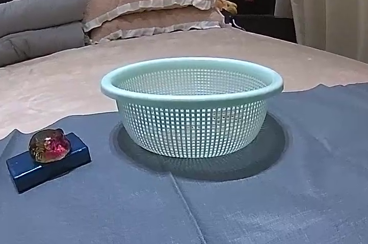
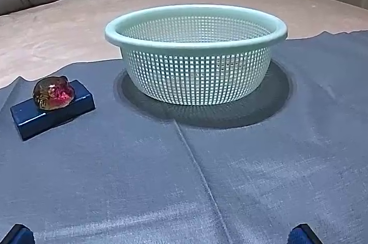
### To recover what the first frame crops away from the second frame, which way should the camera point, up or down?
down

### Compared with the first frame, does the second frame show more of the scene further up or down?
down

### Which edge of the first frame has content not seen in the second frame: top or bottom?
top

